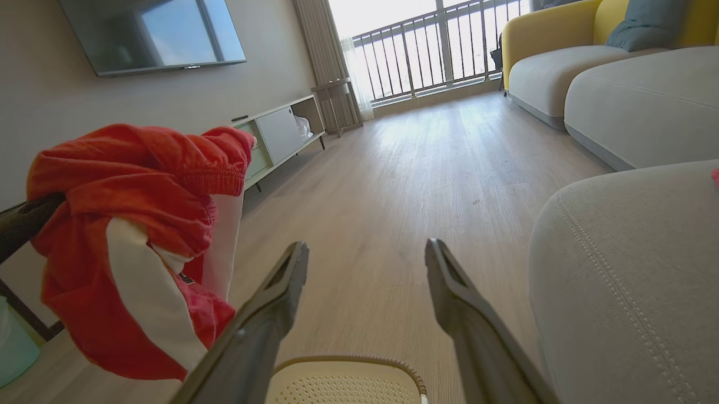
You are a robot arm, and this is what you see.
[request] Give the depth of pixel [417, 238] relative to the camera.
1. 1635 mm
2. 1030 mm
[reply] 2.
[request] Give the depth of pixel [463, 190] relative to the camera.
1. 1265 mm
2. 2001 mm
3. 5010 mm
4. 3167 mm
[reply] 1.
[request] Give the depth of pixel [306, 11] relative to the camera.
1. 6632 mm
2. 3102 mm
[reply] 2.
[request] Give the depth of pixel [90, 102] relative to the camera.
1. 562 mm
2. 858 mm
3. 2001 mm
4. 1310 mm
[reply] 4.
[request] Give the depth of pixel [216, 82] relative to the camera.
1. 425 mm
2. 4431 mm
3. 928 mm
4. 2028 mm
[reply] 4.
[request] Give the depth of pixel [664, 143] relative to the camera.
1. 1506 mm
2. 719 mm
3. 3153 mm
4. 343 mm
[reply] 2.
